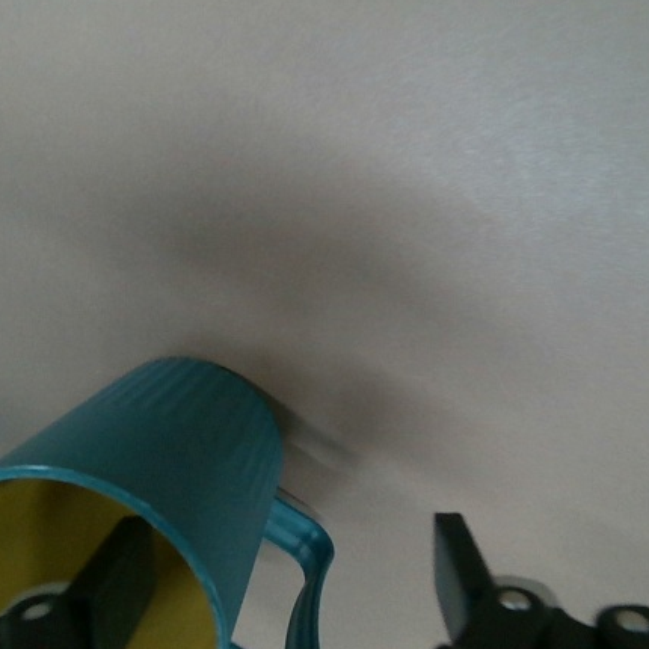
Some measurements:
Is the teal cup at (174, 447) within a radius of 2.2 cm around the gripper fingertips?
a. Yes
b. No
b.
